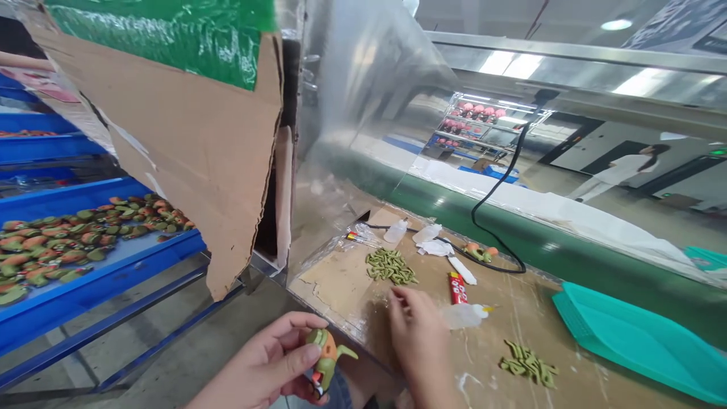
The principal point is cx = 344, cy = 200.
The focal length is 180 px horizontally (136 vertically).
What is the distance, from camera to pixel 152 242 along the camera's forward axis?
519mm

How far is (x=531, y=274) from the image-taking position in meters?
0.460

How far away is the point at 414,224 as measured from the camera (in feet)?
1.724

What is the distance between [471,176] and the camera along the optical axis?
0.986m

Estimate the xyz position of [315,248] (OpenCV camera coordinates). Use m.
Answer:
(-0.045, 0.100, 0.279)

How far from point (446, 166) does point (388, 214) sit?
2.478 feet

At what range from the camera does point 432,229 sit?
16.99 inches

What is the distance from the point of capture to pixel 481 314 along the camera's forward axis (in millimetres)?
254

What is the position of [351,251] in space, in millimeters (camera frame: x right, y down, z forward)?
(17, 151, 393)

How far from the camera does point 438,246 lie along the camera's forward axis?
446 mm

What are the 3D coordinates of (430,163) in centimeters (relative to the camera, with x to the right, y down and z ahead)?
(50.9, -28.2, 104.6)

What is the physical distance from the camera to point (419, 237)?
45.3 centimetres

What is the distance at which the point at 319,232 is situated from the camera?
0.933ft

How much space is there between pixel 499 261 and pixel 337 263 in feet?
1.460
